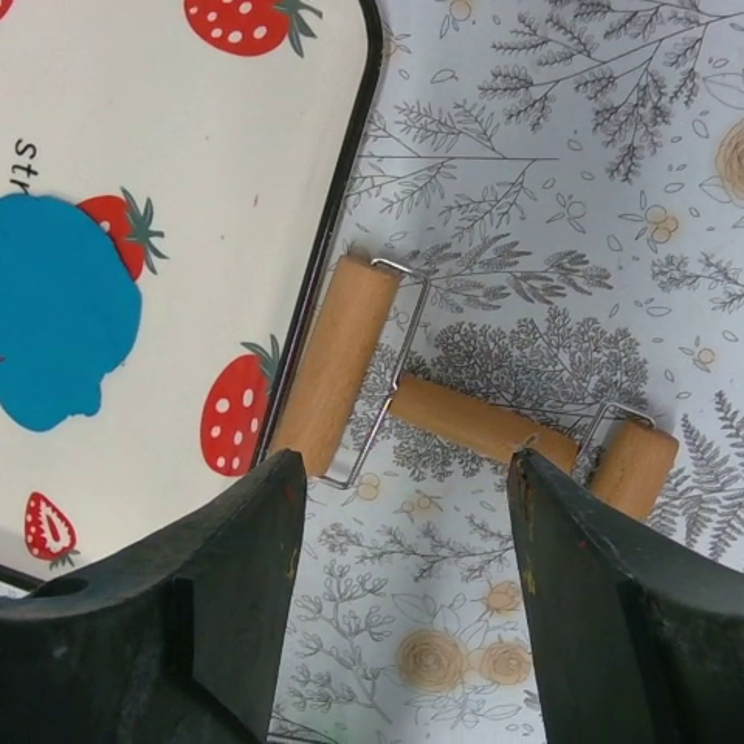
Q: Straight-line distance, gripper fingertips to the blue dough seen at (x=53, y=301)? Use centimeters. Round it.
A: 28 centimeters
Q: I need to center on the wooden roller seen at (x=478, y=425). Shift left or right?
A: right
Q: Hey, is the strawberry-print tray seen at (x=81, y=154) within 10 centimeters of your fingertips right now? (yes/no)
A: no
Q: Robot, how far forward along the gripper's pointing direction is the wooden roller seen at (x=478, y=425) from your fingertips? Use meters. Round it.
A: 0.11 meters
